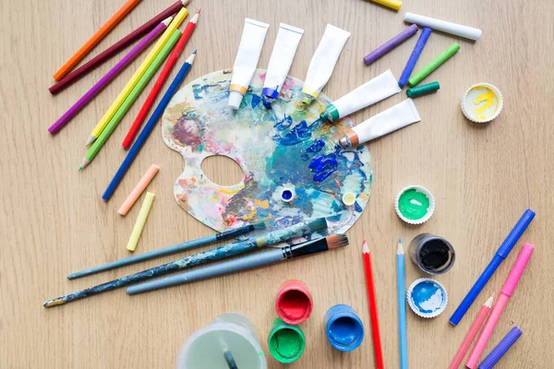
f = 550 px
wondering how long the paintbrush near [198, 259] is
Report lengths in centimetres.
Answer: 30.4 cm
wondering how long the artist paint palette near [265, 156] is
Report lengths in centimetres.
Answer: 22.8 cm
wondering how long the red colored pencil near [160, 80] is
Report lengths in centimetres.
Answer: 16.7 cm
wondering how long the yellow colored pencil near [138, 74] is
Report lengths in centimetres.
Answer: 17.7 cm
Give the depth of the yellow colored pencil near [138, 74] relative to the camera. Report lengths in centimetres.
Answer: 57.8 cm
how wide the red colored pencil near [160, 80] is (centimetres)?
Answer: 0.7 cm
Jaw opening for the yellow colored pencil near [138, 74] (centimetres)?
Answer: 0.7 cm
